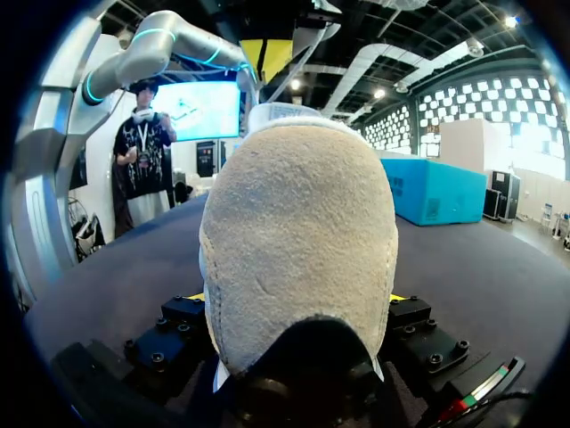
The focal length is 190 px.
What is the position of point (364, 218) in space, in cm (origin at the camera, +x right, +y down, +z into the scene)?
(2.1, 0.0, 5.7)

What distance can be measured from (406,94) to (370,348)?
721.9 centimetres

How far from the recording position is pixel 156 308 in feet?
0.395

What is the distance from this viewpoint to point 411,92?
4.353 m

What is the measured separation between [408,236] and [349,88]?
20.688ft

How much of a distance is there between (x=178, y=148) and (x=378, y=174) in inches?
170.27

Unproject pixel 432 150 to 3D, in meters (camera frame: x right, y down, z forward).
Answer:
(4.292, -2.193, 4.537)

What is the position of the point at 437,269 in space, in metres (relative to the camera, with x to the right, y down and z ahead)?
(0.177, 0.064, 0.182)

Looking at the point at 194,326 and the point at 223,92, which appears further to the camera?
the point at 223,92

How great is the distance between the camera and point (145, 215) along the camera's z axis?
3.270 ft

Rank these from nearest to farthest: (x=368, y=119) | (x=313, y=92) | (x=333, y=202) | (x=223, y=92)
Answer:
(x=333, y=202) < (x=223, y=92) < (x=313, y=92) < (x=368, y=119)

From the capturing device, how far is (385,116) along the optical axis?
19.474 ft

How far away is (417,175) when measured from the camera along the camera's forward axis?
0.337 m

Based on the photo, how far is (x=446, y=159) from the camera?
13.486 feet

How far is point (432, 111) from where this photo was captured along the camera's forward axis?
4.061 meters

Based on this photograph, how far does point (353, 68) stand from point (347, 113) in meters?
2.920

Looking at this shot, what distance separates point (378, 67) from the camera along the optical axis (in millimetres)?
3700

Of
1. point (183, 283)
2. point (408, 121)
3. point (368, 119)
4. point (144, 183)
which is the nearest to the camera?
point (183, 283)

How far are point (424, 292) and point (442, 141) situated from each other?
635.8 centimetres

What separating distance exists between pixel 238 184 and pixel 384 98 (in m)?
7.402

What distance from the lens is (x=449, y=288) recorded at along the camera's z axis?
0.144 metres

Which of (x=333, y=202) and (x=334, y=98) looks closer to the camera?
(x=333, y=202)

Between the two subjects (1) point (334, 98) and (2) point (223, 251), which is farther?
(1) point (334, 98)
